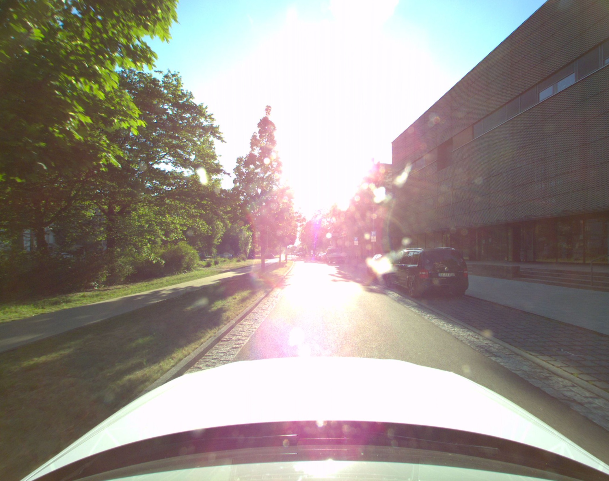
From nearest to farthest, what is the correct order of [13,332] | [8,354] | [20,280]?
[8,354] < [13,332] < [20,280]

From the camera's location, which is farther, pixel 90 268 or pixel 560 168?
pixel 560 168

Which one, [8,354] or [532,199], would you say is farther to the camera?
[532,199]

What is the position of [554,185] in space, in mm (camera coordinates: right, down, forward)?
(13824, -2993, 15169)

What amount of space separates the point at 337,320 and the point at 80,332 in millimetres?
5637

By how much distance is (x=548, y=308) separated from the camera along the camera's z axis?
709cm

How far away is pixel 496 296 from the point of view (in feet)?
29.6

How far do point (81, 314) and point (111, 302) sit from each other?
2.20 metres

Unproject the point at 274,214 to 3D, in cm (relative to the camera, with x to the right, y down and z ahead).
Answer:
(-184, -155, 1733)

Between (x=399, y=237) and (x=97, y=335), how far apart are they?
3321cm

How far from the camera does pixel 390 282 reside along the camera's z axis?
462 inches

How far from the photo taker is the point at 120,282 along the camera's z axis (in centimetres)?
1242

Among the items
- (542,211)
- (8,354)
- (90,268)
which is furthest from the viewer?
(542,211)

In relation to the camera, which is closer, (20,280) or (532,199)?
(20,280)

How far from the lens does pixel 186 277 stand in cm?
1790

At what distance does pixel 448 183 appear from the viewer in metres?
24.5

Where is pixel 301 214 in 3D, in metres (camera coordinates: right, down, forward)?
(-0.29, -2.54, 28.24)

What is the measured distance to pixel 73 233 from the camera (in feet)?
38.6

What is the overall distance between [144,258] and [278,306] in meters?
8.21

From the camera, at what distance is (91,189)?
363 cm

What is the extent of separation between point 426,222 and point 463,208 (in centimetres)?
534

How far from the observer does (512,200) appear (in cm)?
1783

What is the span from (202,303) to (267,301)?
2.13m
